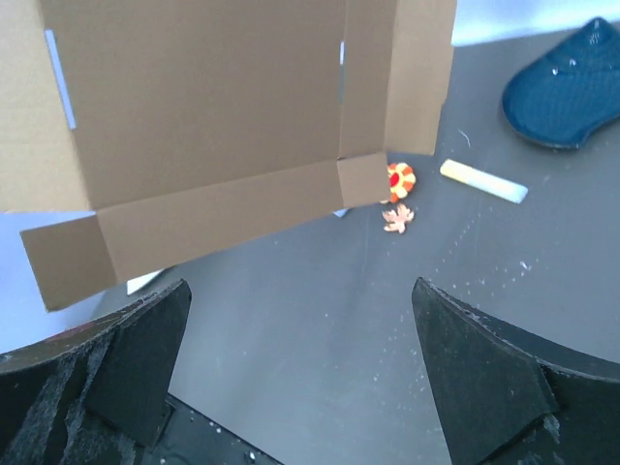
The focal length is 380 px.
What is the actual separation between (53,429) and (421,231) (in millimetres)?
499

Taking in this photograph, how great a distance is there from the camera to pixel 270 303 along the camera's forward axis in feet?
1.93

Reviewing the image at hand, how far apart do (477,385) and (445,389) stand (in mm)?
23

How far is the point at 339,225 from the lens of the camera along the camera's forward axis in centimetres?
59.6

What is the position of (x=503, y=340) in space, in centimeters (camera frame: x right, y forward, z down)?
(4.5, 8.7, 2.4)

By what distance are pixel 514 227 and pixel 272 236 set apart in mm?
370

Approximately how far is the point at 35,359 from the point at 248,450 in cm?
49.3

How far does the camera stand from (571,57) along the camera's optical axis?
0.51 meters

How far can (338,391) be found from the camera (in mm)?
473

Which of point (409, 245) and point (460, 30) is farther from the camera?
point (460, 30)

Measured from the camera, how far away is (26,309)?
0.76 metres

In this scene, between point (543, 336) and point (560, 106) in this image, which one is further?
point (560, 106)

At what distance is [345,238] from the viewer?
1.897ft

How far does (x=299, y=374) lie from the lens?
20.07 inches

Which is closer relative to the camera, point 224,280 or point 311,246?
point 311,246

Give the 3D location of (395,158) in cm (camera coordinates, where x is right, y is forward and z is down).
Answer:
(13.7, 60.6, -12.4)

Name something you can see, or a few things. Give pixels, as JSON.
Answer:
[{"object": "paper box", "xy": [213, 116]}]

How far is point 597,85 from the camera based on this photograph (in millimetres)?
478
